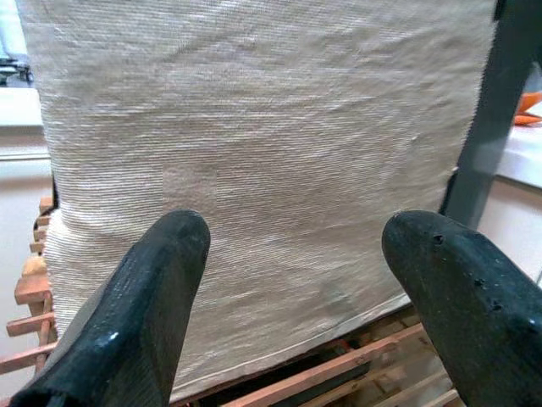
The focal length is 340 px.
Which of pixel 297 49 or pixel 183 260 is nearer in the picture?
pixel 183 260

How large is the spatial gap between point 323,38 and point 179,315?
0.181 m

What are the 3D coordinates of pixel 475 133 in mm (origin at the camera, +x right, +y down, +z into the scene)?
(199, -63, 324)

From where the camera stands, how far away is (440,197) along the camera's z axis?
32.6cm

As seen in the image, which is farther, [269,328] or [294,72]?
[269,328]

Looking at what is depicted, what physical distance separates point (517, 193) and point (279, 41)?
44.0cm

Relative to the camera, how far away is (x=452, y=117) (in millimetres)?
284

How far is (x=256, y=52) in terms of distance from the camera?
18.6cm

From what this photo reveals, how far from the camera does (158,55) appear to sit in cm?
16.7

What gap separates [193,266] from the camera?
3.64 inches

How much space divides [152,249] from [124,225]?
13.1cm

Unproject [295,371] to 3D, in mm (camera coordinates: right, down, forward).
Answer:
(25, 161, 314)

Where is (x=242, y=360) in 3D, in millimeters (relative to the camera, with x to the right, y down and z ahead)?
(-21, 126, 263)

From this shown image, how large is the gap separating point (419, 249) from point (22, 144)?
671 mm

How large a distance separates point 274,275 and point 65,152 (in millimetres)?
153

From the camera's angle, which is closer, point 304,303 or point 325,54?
point 325,54

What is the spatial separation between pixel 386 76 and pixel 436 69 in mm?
53

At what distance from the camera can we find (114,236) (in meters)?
0.191

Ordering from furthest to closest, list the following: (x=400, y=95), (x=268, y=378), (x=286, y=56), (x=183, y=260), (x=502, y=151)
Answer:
(x=502, y=151) → (x=268, y=378) → (x=400, y=95) → (x=286, y=56) → (x=183, y=260)

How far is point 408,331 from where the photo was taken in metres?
0.368

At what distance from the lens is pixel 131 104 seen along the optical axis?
0.171 metres

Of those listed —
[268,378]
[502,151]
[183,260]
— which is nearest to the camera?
[183,260]

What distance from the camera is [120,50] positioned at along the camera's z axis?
16.1cm
